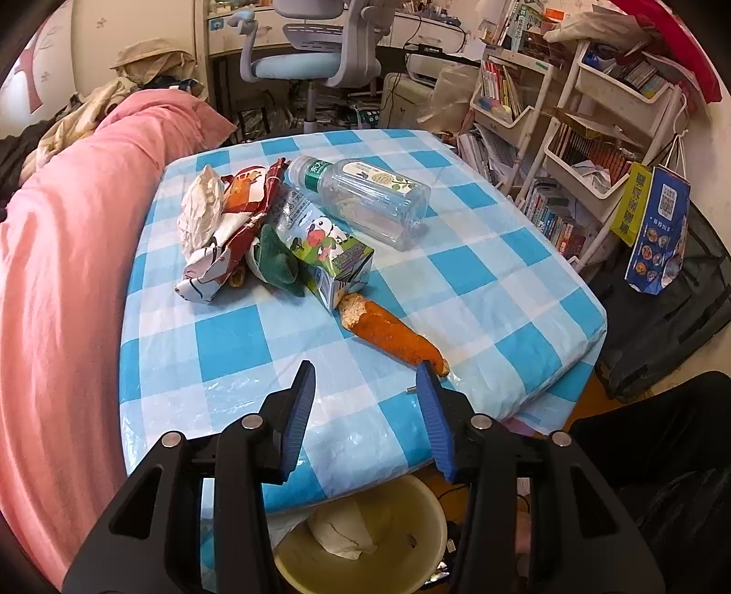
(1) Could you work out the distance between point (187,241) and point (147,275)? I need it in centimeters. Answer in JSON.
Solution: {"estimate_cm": 8.9}
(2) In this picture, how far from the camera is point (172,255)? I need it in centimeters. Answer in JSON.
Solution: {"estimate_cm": 24.0}
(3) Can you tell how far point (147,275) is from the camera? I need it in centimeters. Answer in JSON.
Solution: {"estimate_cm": 22.0}
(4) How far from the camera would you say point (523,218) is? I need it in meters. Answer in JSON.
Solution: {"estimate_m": 0.345}
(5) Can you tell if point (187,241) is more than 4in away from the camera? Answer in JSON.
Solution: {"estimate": true}
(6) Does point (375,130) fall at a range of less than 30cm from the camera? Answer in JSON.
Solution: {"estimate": false}
